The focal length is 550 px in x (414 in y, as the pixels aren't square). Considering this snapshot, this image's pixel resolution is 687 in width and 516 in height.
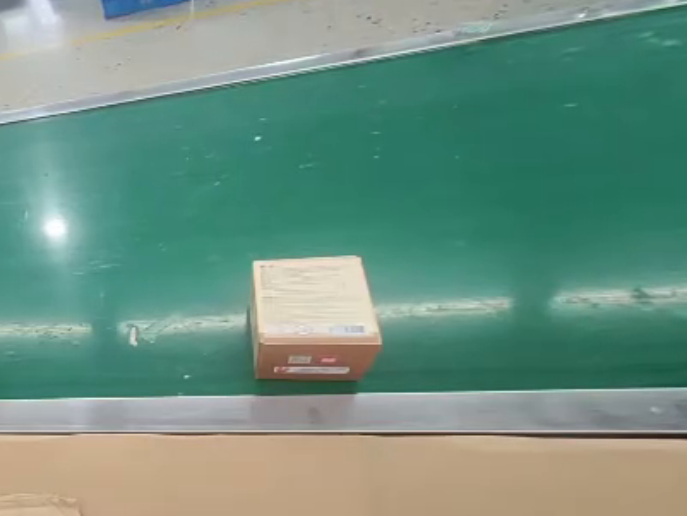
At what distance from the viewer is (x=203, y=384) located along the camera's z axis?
0.448m

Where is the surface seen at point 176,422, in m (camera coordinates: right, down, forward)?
(-0.101, 0.159, 0.413)

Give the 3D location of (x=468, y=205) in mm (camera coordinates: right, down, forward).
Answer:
(98, -57, 663)

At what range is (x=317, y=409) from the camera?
0.450m

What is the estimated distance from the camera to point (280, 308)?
433mm

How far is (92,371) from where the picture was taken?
1.426 ft

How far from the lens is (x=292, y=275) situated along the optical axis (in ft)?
1.497

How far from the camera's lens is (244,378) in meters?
0.459

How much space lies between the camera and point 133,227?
593 millimetres

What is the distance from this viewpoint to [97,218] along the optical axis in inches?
23.68

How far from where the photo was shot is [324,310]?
43.5 centimetres
